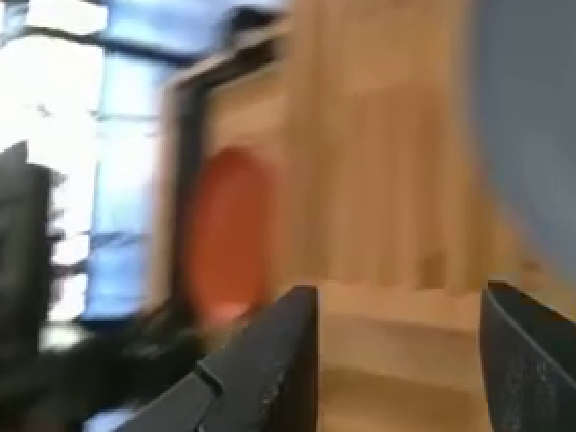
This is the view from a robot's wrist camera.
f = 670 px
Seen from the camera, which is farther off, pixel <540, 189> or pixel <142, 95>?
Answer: pixel <142, 95>
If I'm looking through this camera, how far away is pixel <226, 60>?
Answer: approx. 81.7 cm
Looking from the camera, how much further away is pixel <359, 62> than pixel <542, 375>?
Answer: approx. 27.2 cm
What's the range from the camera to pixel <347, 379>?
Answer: approx. 60.1 cm
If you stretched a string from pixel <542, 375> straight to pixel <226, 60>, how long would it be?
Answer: approx. 77.7 cm
